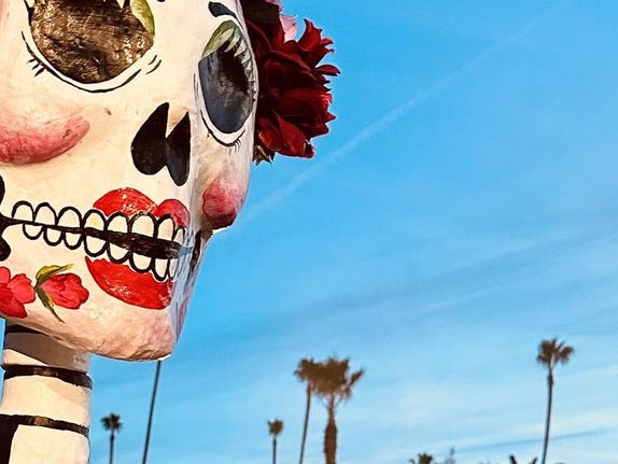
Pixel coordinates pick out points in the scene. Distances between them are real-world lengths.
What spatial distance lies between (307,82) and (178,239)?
0.82 metres

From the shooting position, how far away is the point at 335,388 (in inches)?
1909

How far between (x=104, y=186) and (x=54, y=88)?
0.24 meters

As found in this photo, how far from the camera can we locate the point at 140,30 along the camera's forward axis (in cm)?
313

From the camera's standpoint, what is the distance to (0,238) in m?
3.05

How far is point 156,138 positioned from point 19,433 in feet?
2.55

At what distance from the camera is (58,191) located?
9.99 feet

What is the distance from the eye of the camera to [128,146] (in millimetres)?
3076

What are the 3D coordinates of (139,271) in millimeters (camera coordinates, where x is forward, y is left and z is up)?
(3057, 377, -88)

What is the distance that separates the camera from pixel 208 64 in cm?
327

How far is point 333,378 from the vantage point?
48.3 meters

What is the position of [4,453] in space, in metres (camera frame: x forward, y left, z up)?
(3.22, 0.72, -0.53)

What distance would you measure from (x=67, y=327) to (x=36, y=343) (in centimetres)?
25

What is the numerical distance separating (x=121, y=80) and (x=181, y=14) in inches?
9.3

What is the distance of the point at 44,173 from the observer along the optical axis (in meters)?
3.06

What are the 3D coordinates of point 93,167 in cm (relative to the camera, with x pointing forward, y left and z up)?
(305, 48, 14)

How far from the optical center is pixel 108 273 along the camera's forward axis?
3022mm

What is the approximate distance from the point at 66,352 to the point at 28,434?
0.21 metres
